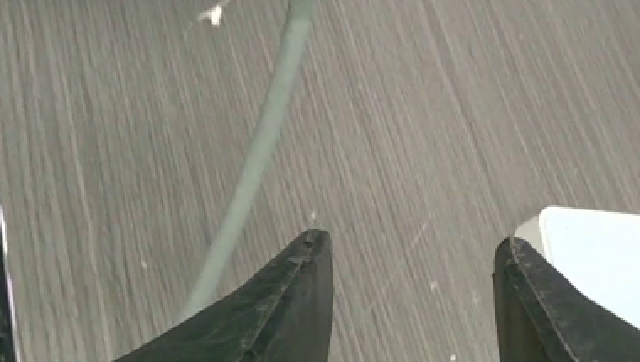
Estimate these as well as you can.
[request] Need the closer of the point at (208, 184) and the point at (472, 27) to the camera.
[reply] the point at (208, 184)
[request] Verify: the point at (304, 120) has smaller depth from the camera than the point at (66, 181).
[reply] no
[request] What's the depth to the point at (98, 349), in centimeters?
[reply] 27.9cm
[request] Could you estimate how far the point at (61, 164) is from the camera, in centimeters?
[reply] 30.3cm
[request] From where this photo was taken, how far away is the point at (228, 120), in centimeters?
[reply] 33.8cm
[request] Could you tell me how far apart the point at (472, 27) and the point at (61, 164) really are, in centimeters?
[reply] 24.1cm
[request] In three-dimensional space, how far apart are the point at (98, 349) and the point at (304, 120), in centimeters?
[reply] 13.7cm
